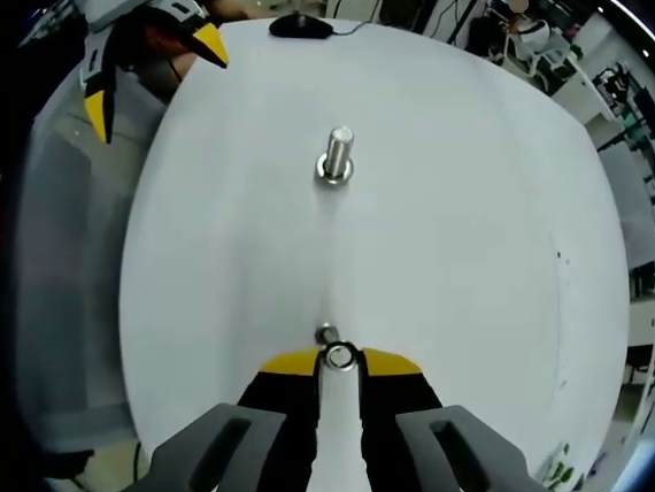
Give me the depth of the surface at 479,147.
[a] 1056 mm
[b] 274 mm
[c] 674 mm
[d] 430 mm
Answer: [b]
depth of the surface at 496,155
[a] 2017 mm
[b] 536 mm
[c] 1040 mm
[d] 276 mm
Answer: [d]
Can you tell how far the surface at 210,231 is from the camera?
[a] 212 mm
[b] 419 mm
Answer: [a]
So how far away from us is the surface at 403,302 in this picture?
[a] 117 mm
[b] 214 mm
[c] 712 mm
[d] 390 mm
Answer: [b]
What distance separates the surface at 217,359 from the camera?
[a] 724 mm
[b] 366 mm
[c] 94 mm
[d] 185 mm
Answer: [d]
